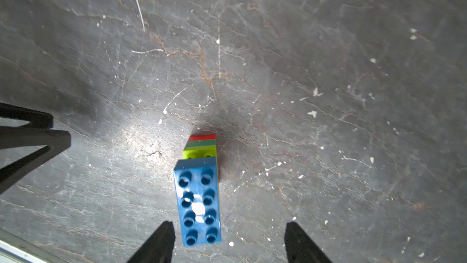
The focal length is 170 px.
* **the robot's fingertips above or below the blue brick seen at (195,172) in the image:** below
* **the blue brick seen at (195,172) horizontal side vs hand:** left
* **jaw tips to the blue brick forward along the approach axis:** 4.0cm
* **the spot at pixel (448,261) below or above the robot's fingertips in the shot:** below
